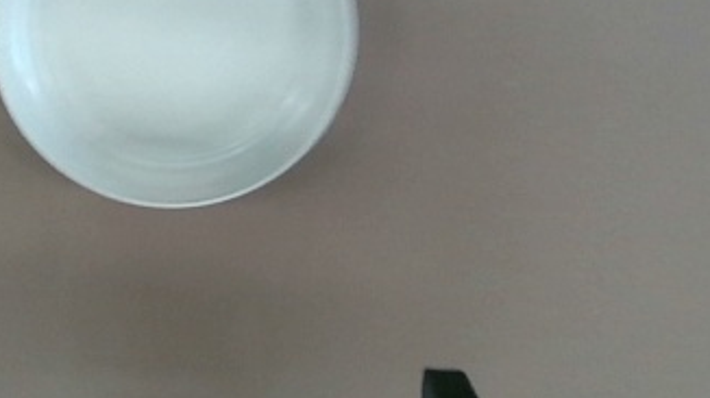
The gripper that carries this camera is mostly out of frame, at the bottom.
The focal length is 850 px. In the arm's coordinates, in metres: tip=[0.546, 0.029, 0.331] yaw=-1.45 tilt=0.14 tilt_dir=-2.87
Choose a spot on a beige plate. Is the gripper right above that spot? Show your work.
Beige plate: at (175, 29)
Going straight down, the gripper lands at: (198, 36)
Gap right in the picture ~ -0.014 m
Gap up in the picture ~ 0.005 m
Picture right, in the arm's axes = (cos(yaw), sin(yaw)) = (cos(-1.45), sin(-1.45)) = (0.121, -0.993)
Picture up, in the arm's axes = (-sin(yaw), cos(yaw)) = (0.993, 0.121)
Move = gap right * picture right + gap up * picture up = -0.014 * (0.121, -0.993) + 0.005 * (0.993, 0.121) = (0.003, 0.015) m
New position = tip + move = (0.546, 0.029) + (0.003, 0.015) = (0.549, 0.044) m
Distance to move = sqrt(0.003**2 + 0.015**2) = 0.015 m
Lined up (within 0.02 m)? 0.015 < 0.02, so yes
